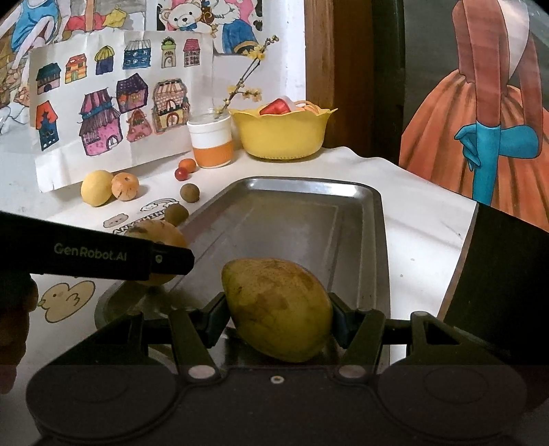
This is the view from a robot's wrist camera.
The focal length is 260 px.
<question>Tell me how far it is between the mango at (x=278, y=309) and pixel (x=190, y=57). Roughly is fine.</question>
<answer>20 inches.</answer>
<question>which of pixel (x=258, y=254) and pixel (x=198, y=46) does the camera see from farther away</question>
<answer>Pixel (x=198, y=46).</answer>
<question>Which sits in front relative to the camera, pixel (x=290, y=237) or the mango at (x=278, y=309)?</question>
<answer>The mango at (x=278, y=309).</answer>
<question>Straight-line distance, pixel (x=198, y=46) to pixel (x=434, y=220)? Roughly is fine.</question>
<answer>21 inches.</answer>
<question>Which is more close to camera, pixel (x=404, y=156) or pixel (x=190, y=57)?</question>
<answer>Pixel (x=190, y=57).</answer>
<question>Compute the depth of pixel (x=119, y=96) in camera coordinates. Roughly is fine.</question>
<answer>13 inches.</answer>
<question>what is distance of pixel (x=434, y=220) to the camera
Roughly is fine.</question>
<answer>11 inches.</answer>
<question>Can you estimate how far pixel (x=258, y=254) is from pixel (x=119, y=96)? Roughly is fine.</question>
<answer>15 inches.</answer>
